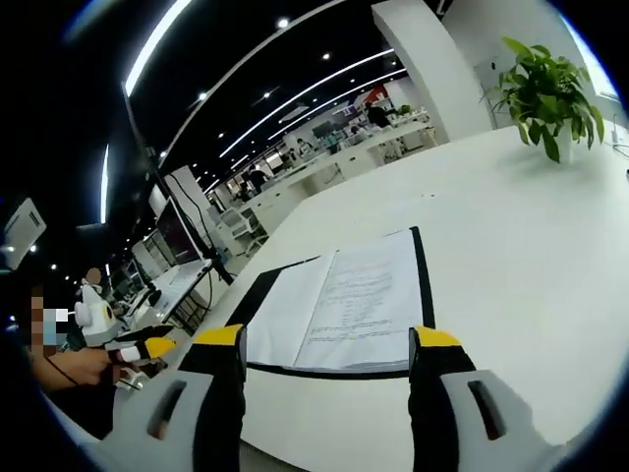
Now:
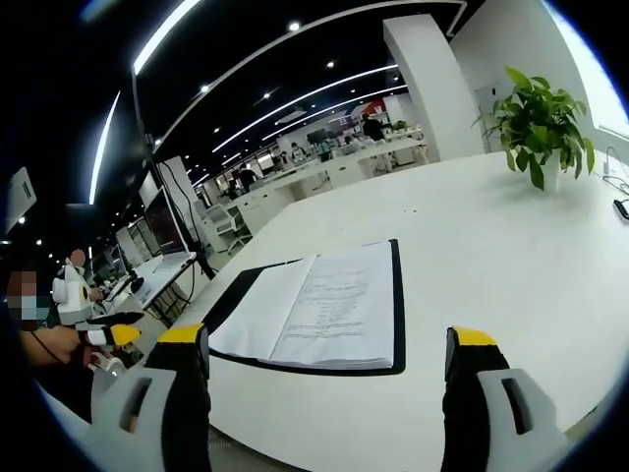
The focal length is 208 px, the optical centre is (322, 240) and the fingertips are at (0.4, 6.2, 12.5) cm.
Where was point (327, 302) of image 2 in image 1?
[351, 300]
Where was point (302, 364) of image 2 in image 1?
[328, 369]
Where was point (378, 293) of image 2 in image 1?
[404, 286]
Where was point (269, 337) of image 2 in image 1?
[293, 342]
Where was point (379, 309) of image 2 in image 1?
[406, 304]
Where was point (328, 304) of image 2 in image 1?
[353, 302]
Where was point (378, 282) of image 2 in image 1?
[403, 275]
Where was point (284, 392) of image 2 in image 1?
[309, 399]
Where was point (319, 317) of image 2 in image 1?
[344, 317]
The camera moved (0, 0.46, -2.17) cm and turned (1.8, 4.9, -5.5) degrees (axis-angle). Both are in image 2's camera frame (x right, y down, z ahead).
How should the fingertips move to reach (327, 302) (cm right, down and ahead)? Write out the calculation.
Match in image 1: (351, 300)
Lens distortion: small
Without the rotation = (351, 300) rotated by (-1.8, -4.9, 5.5) degrees = (327, 308)
Shift in y = 308 − 302 = 6 px, too small to triangulate
Estimated depth ≈ 35.4 cm
Right of the camera ≈ 0.9 cm
Down from the camera ≈ 10.9 cm
From the fingertips = (right, down, depth) − fingertips = (0.9, 10.9, 35.4) − (0.4, 6.2, 12.5) = (0.5, 4.7, 22.9) cm
If I closed now, would that point be between the fingertips? no
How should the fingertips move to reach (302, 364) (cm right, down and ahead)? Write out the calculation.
Match in image 1: (328, 369)
Lens distortion: too large to triangulate
Estimated depth ≈ 25.5 cm
Right of the camera ≈ -2.9 cm
Down from the camera ≈ 17.5 cm
From the fingertips = (right, down, depth) − fingertips = (-2.9, 17.5, 25.5) − (0.4, 6.2, 12.5) = (-3.3, 11.3, 13.0) cm
If I closed now, would that point be between the fingertips? no
